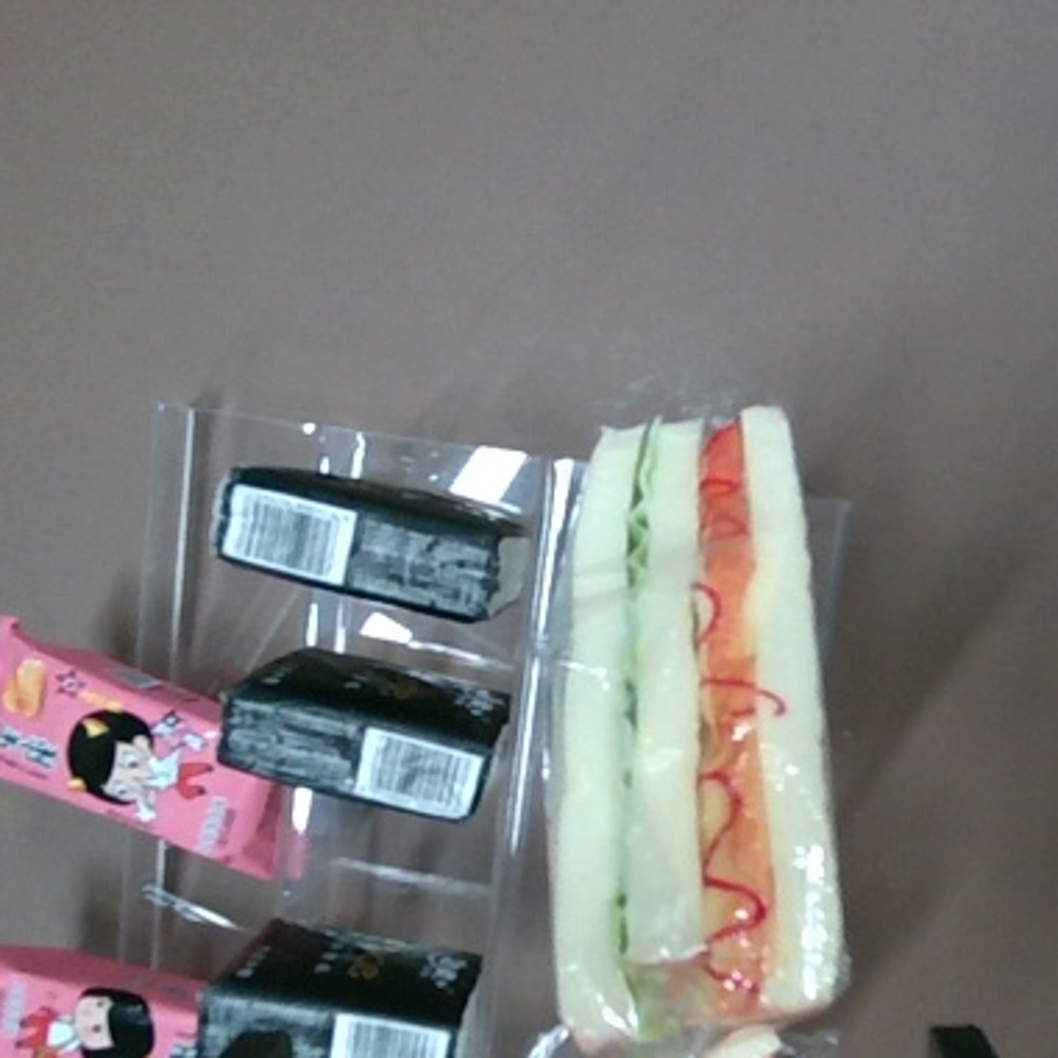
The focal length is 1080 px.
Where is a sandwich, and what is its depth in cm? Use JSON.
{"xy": [697, 920], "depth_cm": 18.5}
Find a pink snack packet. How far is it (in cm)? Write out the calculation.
Position in the image: (84, 730)
Endpoints: (109, 817), (160, 684)
Apparent span = sqrt((160 - 109)^2 + (817 - 684)^2) = 142 px
True span: about 5.0 cm
Distance = focal length * true span / apparent span = 1080 * 5.0 / 142 = 38.0 cm
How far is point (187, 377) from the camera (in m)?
0.42
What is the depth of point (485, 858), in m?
0.44
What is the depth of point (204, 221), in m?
0.41
